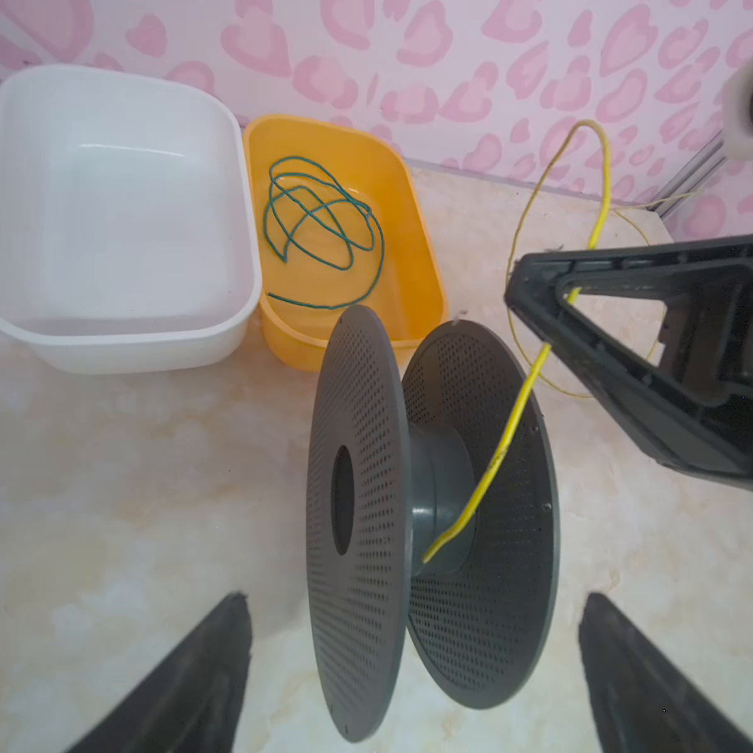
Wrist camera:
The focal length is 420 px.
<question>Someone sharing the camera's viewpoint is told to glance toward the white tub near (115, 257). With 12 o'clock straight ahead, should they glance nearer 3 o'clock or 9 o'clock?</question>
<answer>9 o'clock</answer>
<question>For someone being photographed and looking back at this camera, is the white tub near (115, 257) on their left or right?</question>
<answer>right</answer>
